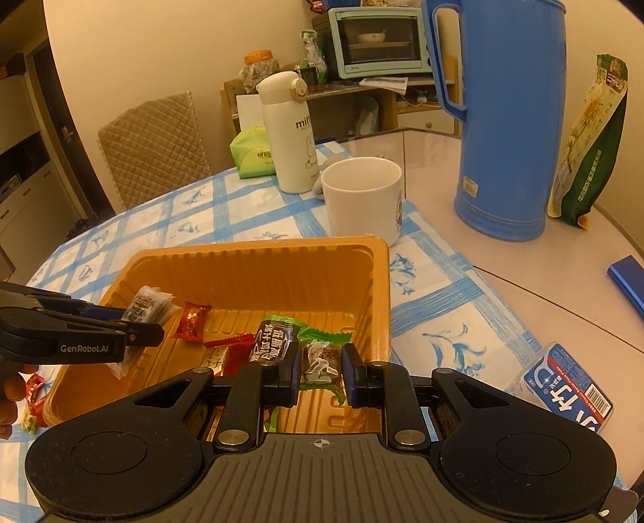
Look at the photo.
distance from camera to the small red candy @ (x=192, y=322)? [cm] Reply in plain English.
The camera depth at the small red candy @ (x=192, y=322) is 27.4 centimetres.
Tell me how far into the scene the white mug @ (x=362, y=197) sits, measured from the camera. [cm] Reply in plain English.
Along the camera's viewing axis, the white mug @ (x=362, y=197) is 27.2 centimetres out.
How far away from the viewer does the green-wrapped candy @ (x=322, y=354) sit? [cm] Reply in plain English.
The green-wrapped candy @ (x=322, y=354) appears at a camera distance of 13.0 centimetres.
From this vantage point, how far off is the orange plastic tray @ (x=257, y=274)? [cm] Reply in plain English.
As far as I can tell, the orange plastic tray @ (x=257, y=274) is 27.2 centimetres from the camera.
